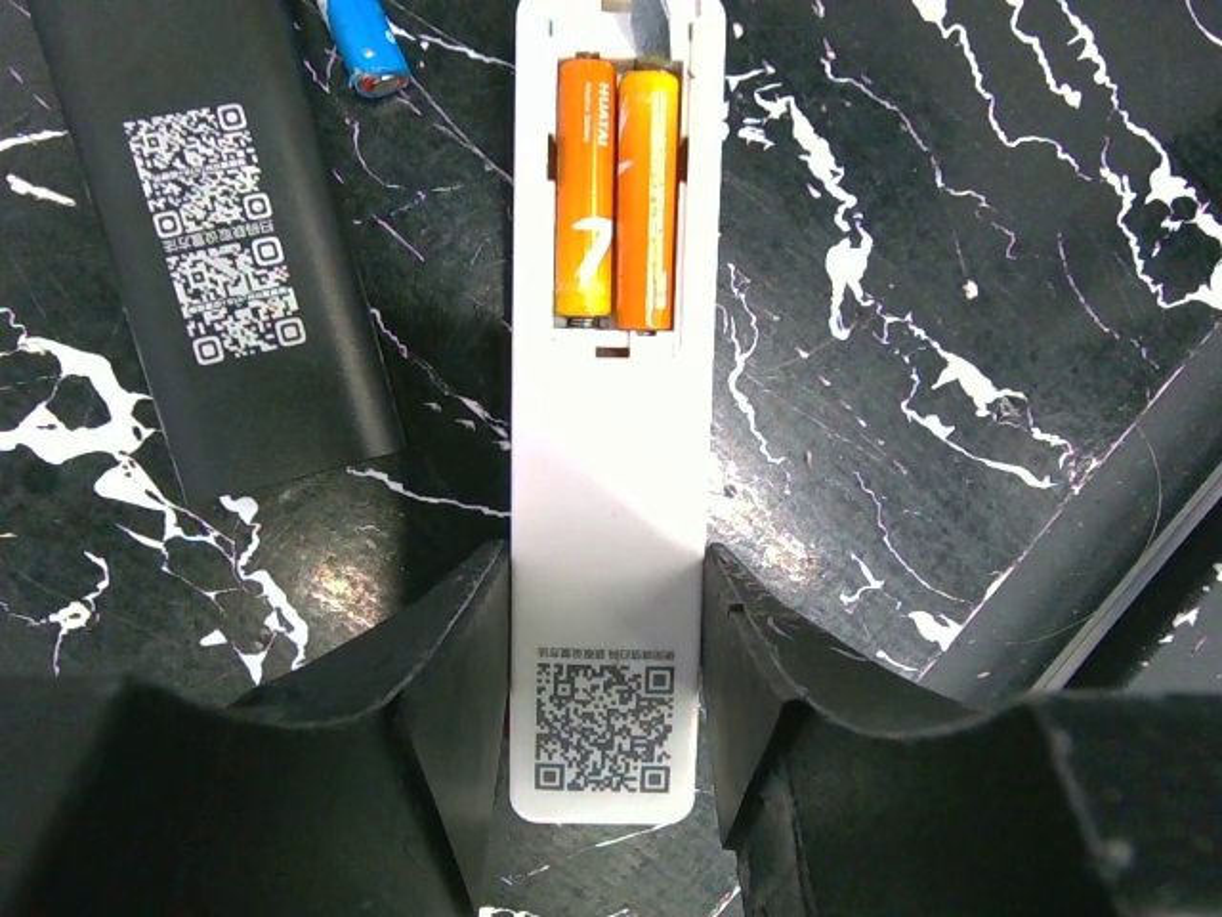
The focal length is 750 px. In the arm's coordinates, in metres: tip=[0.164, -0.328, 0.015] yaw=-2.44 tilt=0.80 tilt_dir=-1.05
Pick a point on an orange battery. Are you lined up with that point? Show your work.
Orange battery: at (587, 77)
Where the gripper would land, going straight down: (604, 562)
Offset right in the image ≈ -0.007 m
Offset up in the image ≈ 0.086 m
Image right, in the arm's axes = (cos(yaw), sin(yaw)) = (cos(-2.44), sin(-2.44)) = (-0.764, -0.645)
Image up, in the arm's axes = (-sin(yaw), cos(yaw)) = (0.645, -0.764)
Move = offset right × image right + offset up × image up = -0.007 × (-0.764, -0.645) + 0.086 × (0.645, -0.764) = (0.061, -0.061) m
New position = tip + move = (0.164, -0.328) + (0.061, -0.061) = (0.225, -0.389) m
Length of the move = √(0.061² + (-0.061)²) = 0.086 m
Lined up (within 0.02 m)? 0.086 ≥ 0.02, so no
